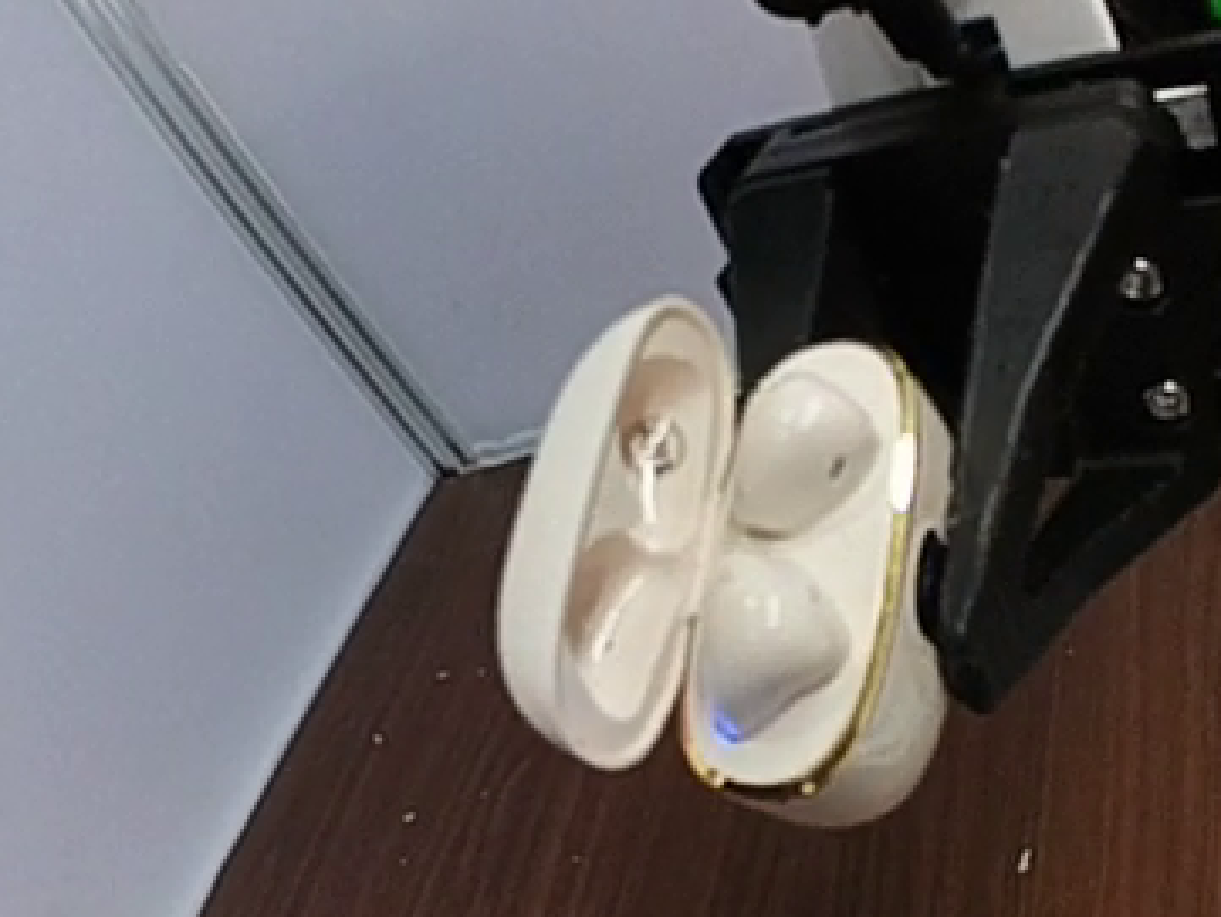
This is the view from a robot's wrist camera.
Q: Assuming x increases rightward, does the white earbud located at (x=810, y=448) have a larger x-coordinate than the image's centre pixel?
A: Yes.
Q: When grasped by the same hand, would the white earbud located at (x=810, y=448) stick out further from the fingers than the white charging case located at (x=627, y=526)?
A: No.
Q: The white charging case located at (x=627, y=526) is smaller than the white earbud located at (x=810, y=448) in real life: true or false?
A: False.
